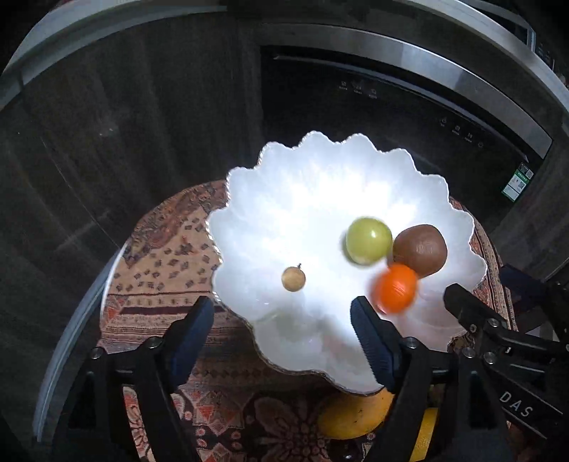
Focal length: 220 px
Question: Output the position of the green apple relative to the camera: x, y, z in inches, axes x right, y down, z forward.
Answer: 3.3, -0.2, 7.8

